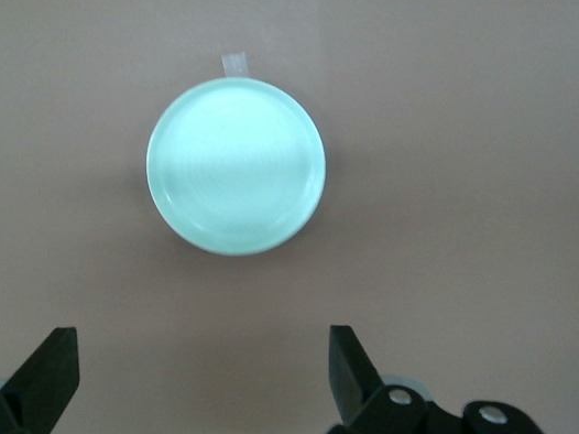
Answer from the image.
Q1. Along the approach vector, what's the offset from the TCP to the green plate at pixel x=235, y=158?
[A] 0.57 metres
[B] 1.11 metres
[C] 0.29 metres
[D] 0.15 metres
A1. [C] 0.29 metres

Q2. Must the end effector translate rightward to align with the green plate at pixel x=235, y=158?
[A] No
[B] Yes
A2. [B] Yes

